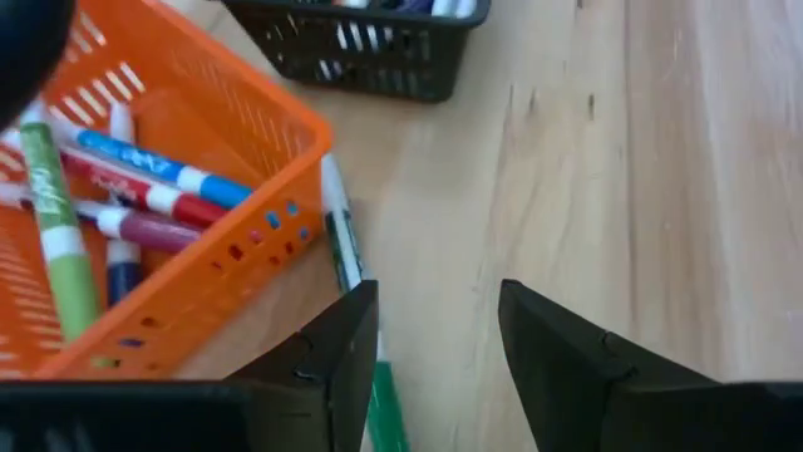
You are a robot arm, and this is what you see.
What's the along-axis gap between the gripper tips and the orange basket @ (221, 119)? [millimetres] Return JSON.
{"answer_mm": 79}
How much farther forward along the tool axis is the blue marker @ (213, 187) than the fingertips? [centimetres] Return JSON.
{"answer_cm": 4.9}
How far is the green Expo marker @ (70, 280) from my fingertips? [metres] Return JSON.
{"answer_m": 0.120}
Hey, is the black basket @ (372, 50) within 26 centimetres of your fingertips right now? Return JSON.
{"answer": true}
